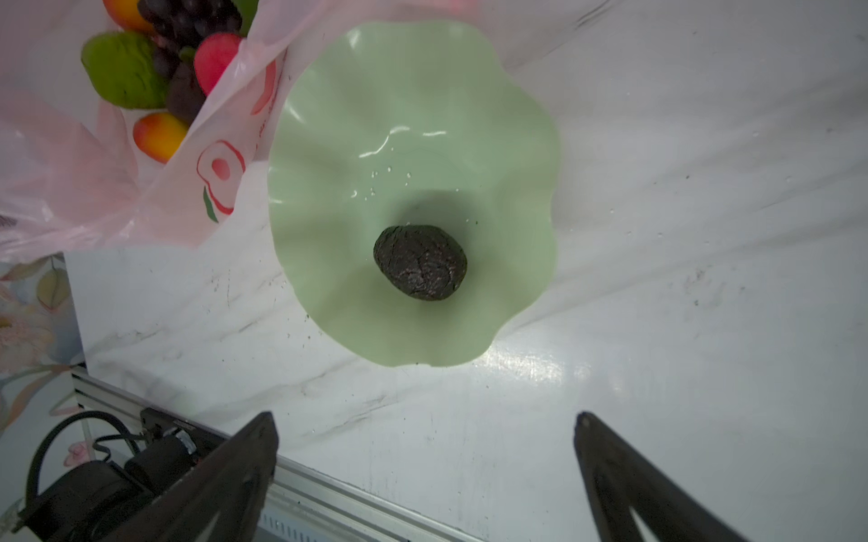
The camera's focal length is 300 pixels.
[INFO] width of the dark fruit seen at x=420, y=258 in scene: 7.4 centimeters
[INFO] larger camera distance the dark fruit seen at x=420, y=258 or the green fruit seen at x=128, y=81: the green fruit
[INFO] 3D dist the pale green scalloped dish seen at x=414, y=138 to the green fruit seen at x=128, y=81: 29.7 centimeters
